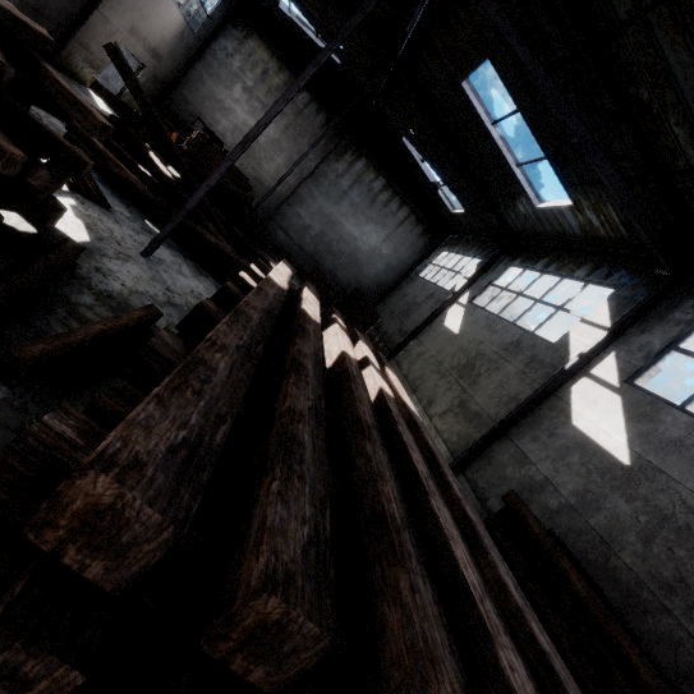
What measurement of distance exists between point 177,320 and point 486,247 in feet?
49.9

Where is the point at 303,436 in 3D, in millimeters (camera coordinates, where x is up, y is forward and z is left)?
(-368, 1701, 182)

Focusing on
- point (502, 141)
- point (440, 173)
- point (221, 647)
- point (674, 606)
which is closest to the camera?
point (221, 647)

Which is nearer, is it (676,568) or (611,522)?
(676,568)

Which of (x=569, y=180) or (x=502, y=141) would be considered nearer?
(x=569, y=180)

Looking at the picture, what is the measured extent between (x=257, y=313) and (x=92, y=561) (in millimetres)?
1808

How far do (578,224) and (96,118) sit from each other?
11825 mm

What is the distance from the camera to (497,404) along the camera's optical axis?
10.2 meters

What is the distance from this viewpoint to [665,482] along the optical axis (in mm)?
6222

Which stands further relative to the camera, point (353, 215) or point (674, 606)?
point (353, 215)

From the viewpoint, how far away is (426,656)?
1.23 metres

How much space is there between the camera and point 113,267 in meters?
6.20

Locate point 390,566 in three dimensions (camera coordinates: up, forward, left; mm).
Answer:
(-810, 1540, -158)

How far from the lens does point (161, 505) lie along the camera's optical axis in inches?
33.8

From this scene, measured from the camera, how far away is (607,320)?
9468 mm

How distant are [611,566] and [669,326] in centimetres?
482

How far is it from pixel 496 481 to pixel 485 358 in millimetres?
4355

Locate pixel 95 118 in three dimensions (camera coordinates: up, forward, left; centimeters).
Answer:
(277, 478, 304)

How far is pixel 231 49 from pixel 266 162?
5.54 metres

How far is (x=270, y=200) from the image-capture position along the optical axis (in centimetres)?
2245

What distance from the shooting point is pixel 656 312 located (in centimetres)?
859

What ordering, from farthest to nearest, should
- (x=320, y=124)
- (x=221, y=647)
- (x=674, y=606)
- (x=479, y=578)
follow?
(x=320, y=124)
(x=674, y=606)
(x=479, y=578)
(x=221, y=647)

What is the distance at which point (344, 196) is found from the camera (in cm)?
2273
